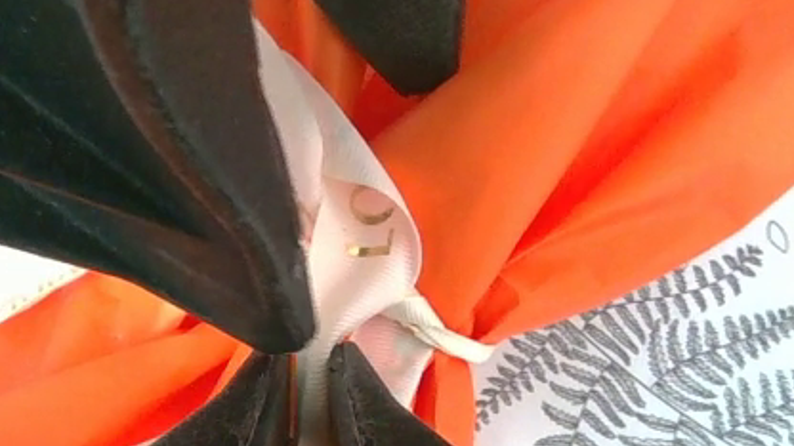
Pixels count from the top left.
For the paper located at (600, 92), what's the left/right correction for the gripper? 0.05 metres to the right
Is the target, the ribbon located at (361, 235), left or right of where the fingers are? Right
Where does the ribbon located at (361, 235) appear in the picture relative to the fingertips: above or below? Above
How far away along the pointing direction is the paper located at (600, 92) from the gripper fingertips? 0.03 metres
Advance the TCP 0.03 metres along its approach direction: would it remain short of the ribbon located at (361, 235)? No
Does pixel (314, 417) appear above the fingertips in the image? No
